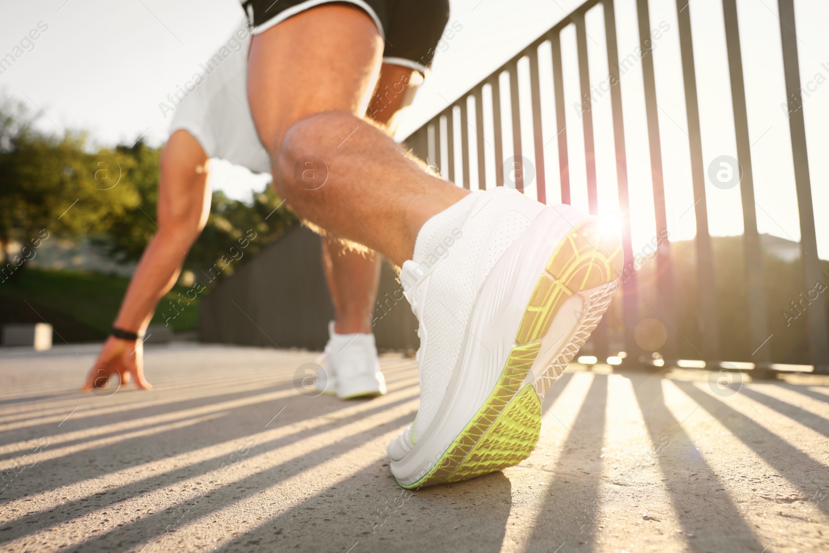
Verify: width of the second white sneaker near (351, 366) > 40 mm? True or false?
true

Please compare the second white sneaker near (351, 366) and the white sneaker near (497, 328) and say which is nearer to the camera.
the white sneaker

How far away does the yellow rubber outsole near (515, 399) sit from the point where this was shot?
463 mm

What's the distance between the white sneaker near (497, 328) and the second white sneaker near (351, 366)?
480 mm

